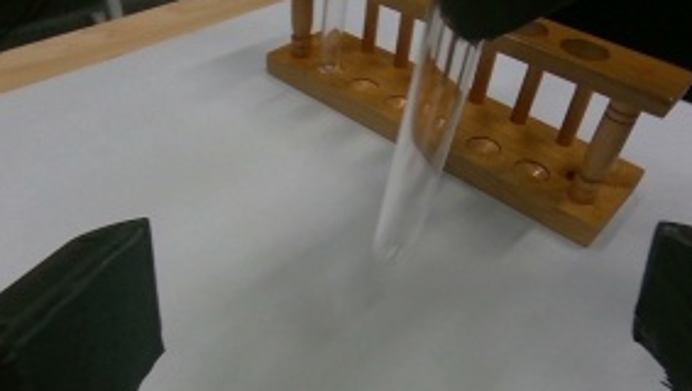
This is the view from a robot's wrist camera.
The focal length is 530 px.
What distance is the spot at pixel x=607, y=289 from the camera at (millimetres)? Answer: 247 mm
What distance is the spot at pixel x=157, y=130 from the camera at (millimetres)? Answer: 320 mm
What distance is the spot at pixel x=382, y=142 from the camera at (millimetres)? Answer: 324 mm
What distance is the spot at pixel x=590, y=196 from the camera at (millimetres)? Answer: 267 mm
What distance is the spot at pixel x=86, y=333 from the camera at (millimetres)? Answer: 71 mm
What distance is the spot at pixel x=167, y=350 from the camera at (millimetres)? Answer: 208 mm
